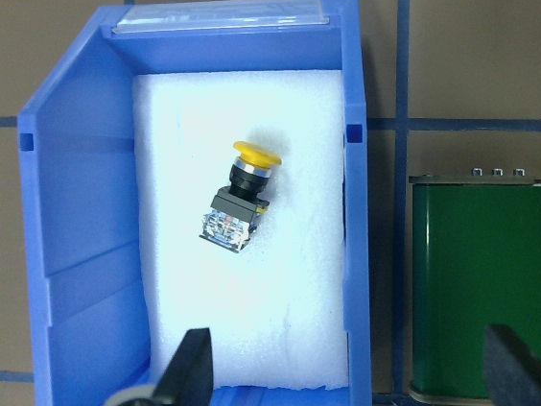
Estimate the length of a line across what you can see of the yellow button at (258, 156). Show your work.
Actual size ≈ 3.5 cm
Opposite edges: (234, 147), (279, 164)
Size in pixels = √((279 - 234)² + (164 - 147)²) = 48 px
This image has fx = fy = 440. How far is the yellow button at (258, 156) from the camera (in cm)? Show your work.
Depth = focal length × actual size / size in pixels = 440 × 3.5 / 48 = 32.1 cm
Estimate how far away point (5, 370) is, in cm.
41.7
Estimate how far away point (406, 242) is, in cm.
37.7
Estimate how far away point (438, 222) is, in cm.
30.3
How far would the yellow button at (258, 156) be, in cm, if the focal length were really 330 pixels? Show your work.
Depth = focal length × actual size / size in pixels = 330 × 3.5 / 48 = 24.1 cm
